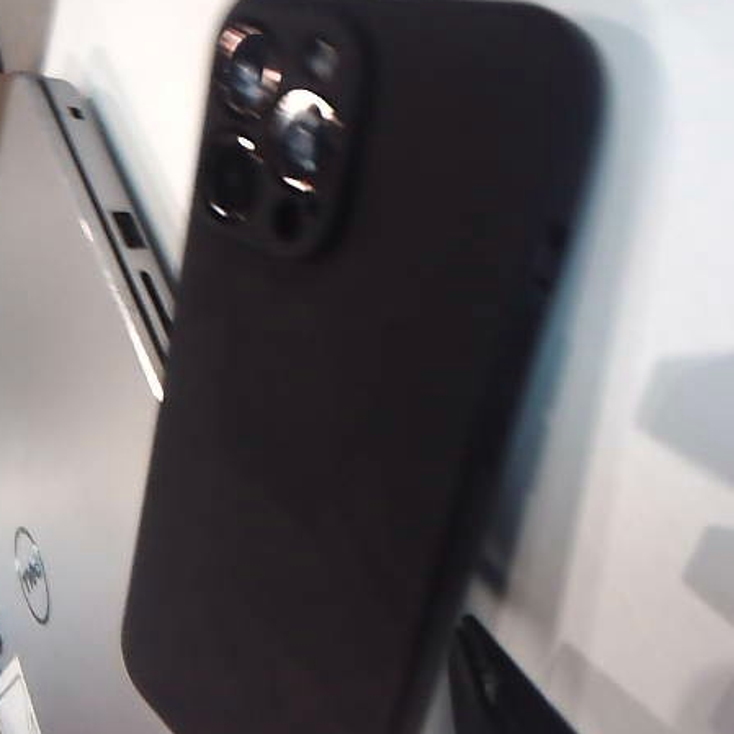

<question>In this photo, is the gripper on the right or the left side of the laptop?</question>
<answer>Right</answer>
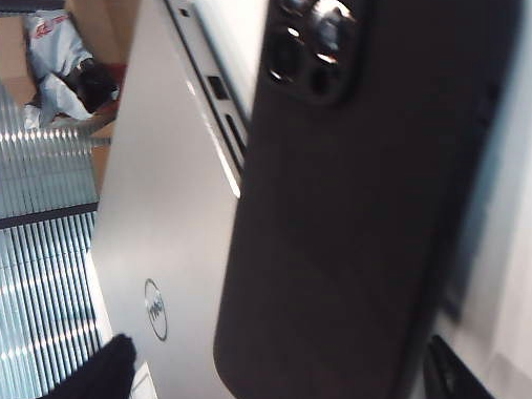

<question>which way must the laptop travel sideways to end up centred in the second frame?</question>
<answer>Right</answer>
